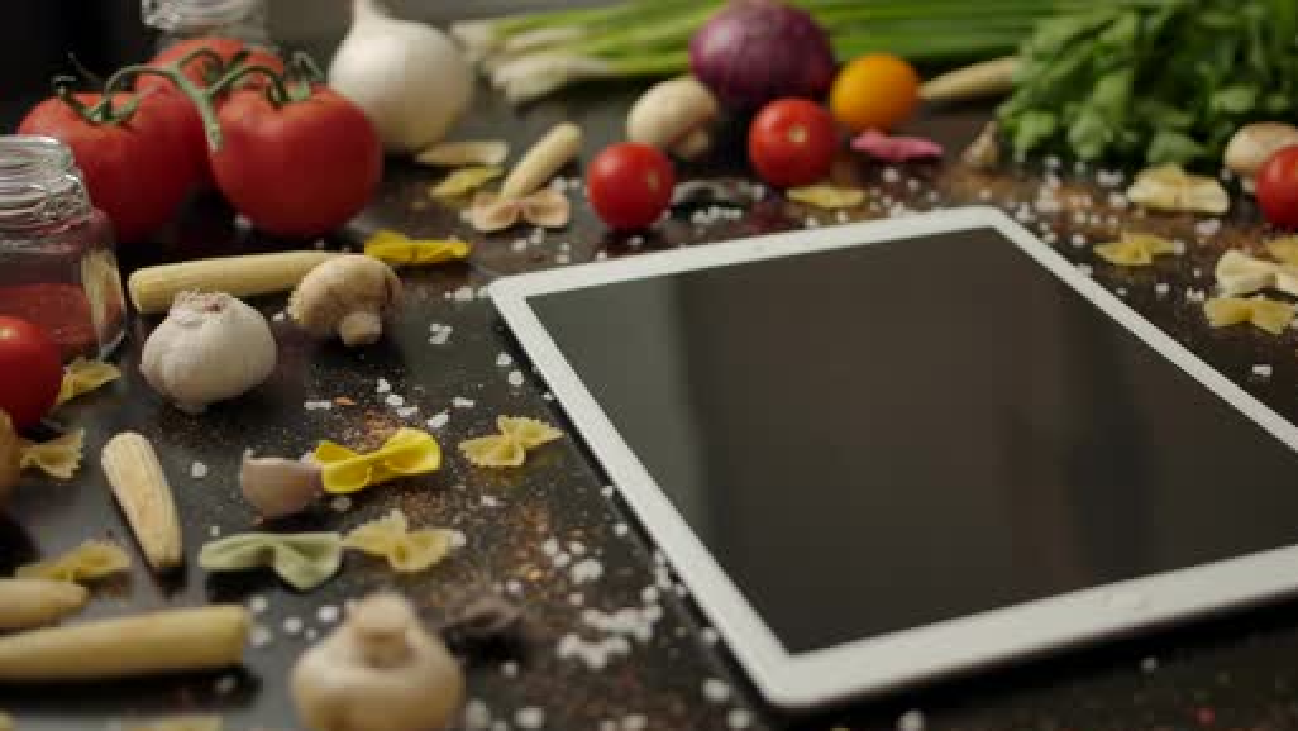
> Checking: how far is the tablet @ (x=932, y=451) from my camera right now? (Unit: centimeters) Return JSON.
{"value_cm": 69.3}
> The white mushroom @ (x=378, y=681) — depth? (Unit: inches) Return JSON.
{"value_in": 23.3}
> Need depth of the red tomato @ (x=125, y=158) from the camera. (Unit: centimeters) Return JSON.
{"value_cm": 79.6}
